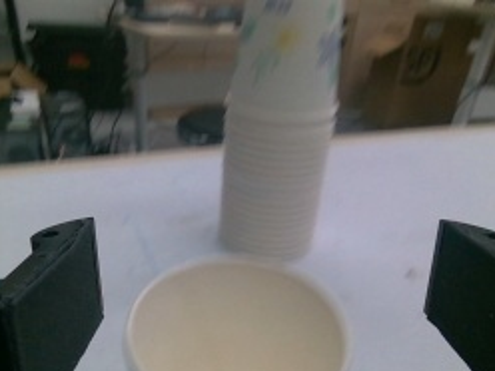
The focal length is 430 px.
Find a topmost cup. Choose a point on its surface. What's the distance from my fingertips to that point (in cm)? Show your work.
Where the fingertips would meet: at (265, 263), depth ~ 11.2 cm
Topmost cup: at (288, 56), depth ~ 24.1 cm
Forward = object depth - fingertip depth = 24.1 - 11.2 = 12.9 cm
Right of the fingertips ~ 2.5 cm
Down from the fingertips ~ -10.7 cm
Total distance = sqrt(forward**2 + right**2 + down**2) = sqrt(12.9**2 + 2.5**2 + (-10.7)**2) = 16.9 cm
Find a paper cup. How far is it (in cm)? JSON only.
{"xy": [238, 344], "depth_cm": 16.7}
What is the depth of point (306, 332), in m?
0.15
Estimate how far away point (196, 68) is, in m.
1.91
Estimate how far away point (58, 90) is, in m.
2.59
